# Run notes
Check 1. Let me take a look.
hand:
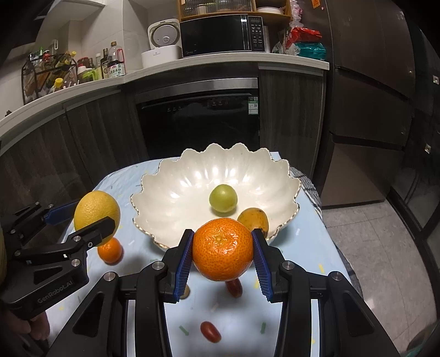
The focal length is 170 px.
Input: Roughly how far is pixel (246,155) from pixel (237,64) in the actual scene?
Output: 49.7 cm or so.
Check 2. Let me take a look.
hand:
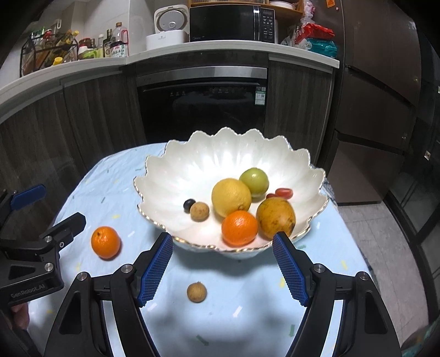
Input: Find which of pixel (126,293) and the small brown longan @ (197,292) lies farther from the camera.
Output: The small brown longan @ (197,292), by depth.
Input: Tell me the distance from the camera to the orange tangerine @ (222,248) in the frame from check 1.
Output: The orange tangerine @ (222,248) in the frame from check 1 sits about 9.7 cm away.
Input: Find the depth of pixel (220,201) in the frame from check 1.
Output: 27.7 cm, roughly.
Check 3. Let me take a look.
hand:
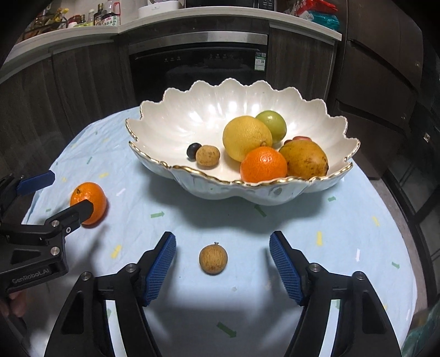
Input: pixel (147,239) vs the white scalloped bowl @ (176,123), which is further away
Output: The white scalloped bowl @ (176,123) is more distant.
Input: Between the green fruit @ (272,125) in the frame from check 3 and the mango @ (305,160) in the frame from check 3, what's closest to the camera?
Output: The mango is closer.
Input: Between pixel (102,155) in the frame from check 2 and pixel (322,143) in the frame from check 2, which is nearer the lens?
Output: Pixel (102,155) in the frame from check 2 is nearer.
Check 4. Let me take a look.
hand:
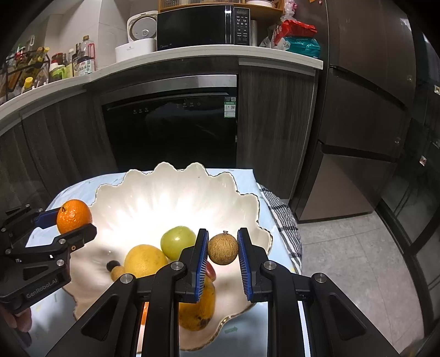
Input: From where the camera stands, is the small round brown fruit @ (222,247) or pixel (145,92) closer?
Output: The small round brown fruit @ (222,247), by the look of it.
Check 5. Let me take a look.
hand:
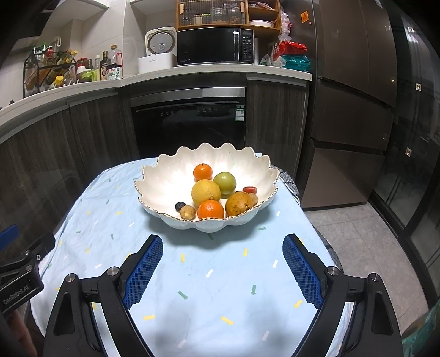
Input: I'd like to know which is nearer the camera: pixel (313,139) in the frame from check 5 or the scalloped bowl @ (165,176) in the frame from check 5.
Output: The nearer one is the scalloped bowl @ (165,176) in the frame from check 5.
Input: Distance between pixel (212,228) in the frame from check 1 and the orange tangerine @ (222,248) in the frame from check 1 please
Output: Straight line: 1.7 cm.
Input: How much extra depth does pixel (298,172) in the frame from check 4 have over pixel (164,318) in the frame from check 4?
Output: Pixel (298,172) in the frame from check 4 sits 75.3 cm further back.
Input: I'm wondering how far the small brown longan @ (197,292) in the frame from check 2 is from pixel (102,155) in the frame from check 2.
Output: Looks like 60.8 cm.
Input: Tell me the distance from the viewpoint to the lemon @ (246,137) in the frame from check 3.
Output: 16.1 cm, roughly.
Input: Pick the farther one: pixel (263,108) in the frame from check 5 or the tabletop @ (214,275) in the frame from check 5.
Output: Pixel (263,108) in the frame from check 5 is more distant.
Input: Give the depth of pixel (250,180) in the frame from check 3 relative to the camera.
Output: About 14.5 cm.
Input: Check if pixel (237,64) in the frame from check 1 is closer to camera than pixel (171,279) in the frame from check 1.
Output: No.
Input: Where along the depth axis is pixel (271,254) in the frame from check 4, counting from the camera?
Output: 21.7 cm or so.
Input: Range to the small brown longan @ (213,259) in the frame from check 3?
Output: Around 11.3 cm.
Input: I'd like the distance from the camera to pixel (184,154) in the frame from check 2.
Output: Its depth is about 32.4 cm.
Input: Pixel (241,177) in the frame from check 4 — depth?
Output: That's 35.6 cm.
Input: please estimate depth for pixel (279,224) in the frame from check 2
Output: About 18.2 cm.
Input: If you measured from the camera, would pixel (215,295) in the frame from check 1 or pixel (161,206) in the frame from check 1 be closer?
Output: Going with pixel (215,295) in the frame from check 1.
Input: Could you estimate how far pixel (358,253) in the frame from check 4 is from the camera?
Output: 67.2 cm.
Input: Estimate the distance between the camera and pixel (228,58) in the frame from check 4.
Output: That's 48.0 cm.
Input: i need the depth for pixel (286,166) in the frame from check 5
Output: It's roughly 95.1 cm from the lens.
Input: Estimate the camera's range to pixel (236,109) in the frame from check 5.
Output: Close to 76.1 cm.
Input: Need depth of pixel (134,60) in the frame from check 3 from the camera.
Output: Looks like 49.9 cm.
